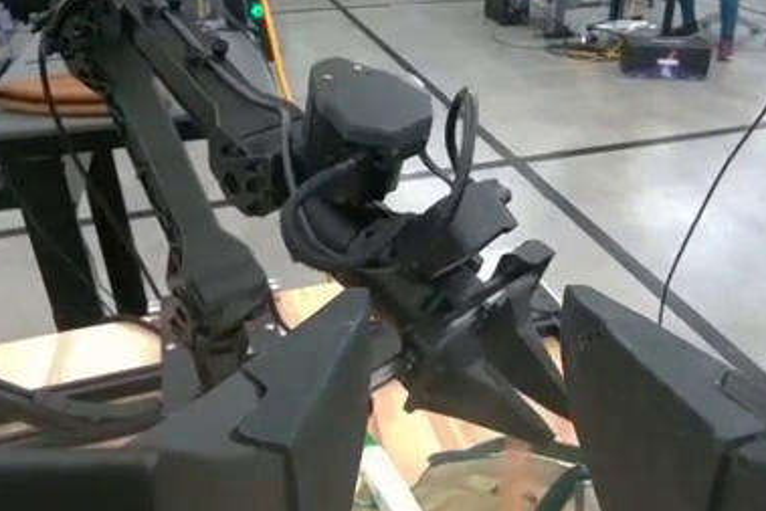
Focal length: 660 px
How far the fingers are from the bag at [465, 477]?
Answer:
about 36.4cm
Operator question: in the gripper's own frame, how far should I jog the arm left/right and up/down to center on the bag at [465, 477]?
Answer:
right: 2.7cm / down: 26.8cm
